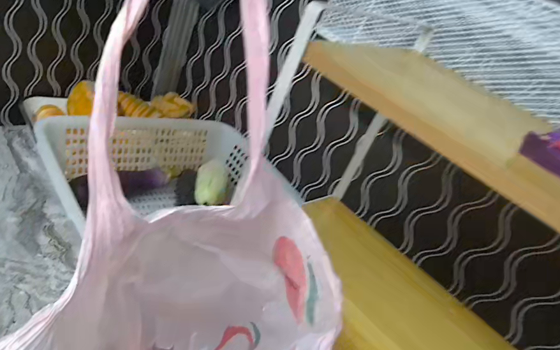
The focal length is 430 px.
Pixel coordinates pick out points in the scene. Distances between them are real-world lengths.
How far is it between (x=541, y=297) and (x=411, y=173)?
8.26 inches

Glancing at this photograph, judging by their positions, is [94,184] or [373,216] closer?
[94,184]

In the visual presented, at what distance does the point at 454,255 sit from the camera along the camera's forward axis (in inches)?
25.50

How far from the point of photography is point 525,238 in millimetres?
600

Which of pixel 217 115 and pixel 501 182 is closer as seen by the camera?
pixel 501 182

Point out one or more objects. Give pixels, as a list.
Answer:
- loop handle (111,104)

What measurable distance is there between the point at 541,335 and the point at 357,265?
0.28 m

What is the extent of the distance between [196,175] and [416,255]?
351 millimetres

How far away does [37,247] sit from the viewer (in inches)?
19.38

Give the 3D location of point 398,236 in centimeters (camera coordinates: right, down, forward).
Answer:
(16.8, 9.0, 69.1)

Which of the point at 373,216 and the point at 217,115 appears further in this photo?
the point at 217,115

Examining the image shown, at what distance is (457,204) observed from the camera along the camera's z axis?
0.65m

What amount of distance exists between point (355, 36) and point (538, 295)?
14.49 inches

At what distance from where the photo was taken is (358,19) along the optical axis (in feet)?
1.83

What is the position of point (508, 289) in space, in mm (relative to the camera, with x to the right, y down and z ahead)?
(280, 142, 611)

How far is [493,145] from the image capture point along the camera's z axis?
31.8 cm

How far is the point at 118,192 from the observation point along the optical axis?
0.20 m

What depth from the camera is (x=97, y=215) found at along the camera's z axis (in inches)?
7.86
